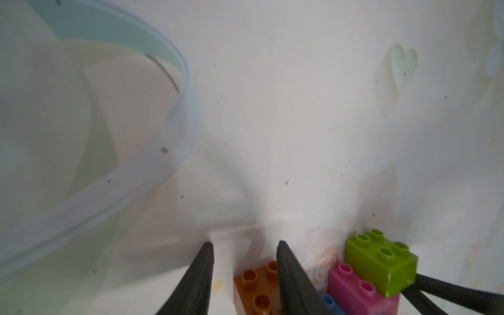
Operator: Say how the jaws should travel, in their own frame, to arrive at the green brick @ [382, 260]. (in m) A rough figure will do.
Robot: 0.10 right, 0.03 down, 0.02 forward
